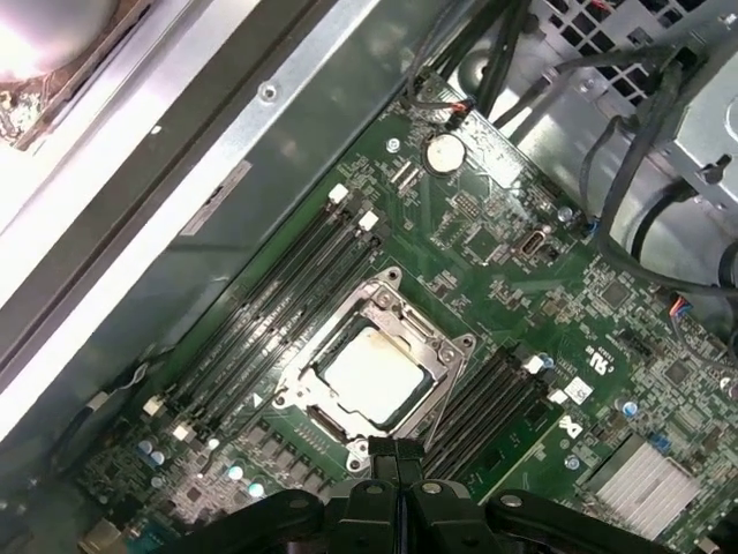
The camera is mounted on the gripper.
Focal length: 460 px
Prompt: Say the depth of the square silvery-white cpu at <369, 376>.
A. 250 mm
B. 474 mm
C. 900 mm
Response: A.

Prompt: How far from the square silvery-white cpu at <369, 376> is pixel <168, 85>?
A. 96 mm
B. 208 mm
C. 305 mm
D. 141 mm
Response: B.

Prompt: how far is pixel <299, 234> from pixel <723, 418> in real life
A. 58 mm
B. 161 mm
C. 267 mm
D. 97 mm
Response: C.

